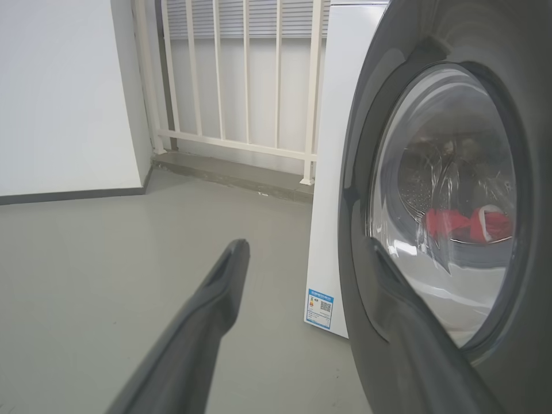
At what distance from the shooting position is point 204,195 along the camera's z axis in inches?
64.84

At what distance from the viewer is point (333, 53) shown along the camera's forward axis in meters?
0.481

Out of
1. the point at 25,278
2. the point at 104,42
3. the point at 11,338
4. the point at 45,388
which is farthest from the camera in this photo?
the point at 104,42

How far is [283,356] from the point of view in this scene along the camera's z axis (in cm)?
67.4

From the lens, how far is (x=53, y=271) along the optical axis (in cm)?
99.7

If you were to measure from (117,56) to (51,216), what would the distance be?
82.2 centimetres

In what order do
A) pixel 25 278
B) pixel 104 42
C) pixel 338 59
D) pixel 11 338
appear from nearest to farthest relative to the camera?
pixel 338 59
pixel 11 338
pixel 25 278
pixel 104 42

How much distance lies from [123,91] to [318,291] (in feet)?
4.617

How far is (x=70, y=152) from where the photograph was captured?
151.7 cm

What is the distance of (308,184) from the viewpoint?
155.3 cm

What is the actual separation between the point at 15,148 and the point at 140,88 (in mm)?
694

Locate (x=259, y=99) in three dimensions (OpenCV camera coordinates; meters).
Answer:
(-0.083, -0.575, 1.553)

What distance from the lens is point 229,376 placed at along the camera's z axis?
0.629 meters

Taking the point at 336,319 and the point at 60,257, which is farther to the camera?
the point at 60,257

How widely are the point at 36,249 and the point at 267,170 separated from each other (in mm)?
1137

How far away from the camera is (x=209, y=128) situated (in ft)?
5.848

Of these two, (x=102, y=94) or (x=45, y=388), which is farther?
(x=102, y=94)

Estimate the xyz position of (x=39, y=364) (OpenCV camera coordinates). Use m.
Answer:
(-0.550, 0.366, 0.661)

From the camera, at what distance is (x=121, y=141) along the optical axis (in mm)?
1550

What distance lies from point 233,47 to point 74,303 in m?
1.352

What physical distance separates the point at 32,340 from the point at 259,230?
79.9cm

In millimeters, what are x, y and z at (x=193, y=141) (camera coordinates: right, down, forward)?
(-535, -424, 1923)

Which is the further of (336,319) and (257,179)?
(257,179)
